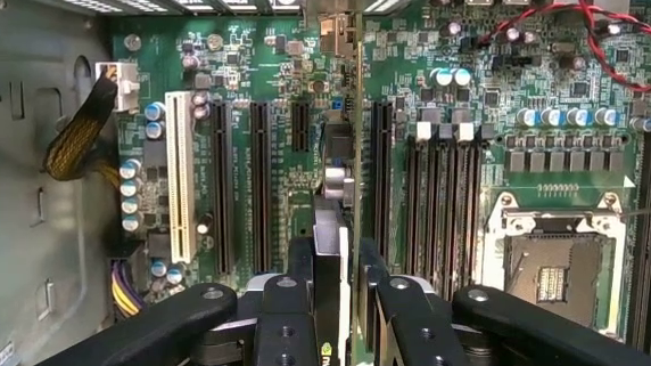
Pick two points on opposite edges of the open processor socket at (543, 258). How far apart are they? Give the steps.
True span ≈ 7.8 cm
Endpoints: (479, 253), (622, 265)
Span in the image = √((622 − 479)² + (265 − 253)²) = 144 px
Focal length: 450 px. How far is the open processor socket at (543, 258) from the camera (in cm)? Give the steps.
Distance from the camera = focal length × true span / span in the image = 450 × 7.8 / 144 = 24.4 cm
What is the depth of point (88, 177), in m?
0.216
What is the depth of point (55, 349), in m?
0.188
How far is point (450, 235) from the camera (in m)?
0.235
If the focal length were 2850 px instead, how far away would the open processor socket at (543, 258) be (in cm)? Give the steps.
Distance from the camera = focal length × true span / span in the image = 2850 × 7.8 / 144 = 154.4 cm
